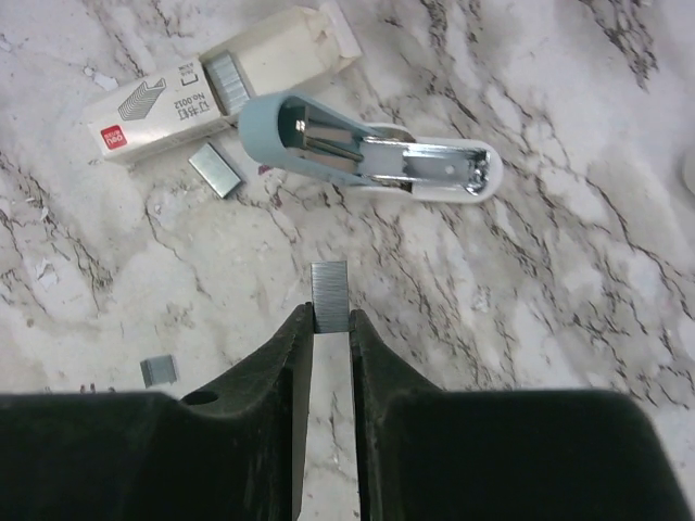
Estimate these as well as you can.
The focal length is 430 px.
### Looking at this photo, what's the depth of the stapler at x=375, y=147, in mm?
173

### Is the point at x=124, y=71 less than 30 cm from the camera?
Yes

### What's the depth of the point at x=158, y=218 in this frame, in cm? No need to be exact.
20

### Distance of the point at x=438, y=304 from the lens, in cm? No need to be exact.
19

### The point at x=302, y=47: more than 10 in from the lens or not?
No

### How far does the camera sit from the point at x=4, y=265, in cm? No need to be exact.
21

